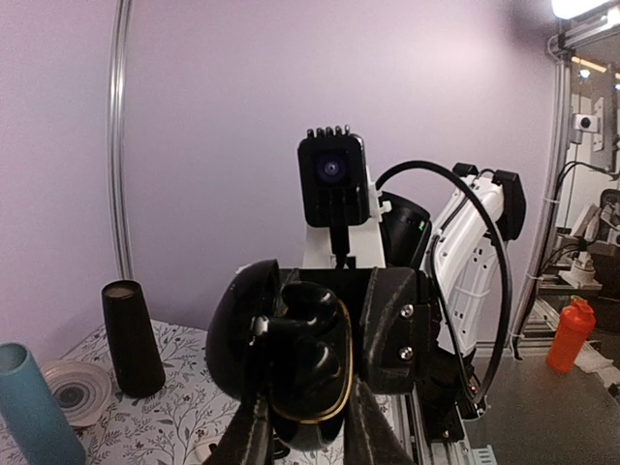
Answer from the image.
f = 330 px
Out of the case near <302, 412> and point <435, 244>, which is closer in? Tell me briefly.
Of the case near <302, 412> and point <435, 244>, nearest the camera position is the case near <302, 412>.
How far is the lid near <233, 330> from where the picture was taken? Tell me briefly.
Seen from the camera, the lid near <233, 330> lies at a depth of 8.4 centimetres.
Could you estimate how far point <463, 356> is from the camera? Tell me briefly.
Point <463, 356> lies at roughly 44.4 centimetres from the camera.
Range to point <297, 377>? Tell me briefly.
From the viewpoint of this photo, point <297, 377> is 7.8 centimetres away.
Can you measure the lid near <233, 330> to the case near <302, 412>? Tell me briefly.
Straight-line distance, the lid near <233, 330> to the case near <302, 412>: 2.8 centimetres.
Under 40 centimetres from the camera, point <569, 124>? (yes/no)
No.
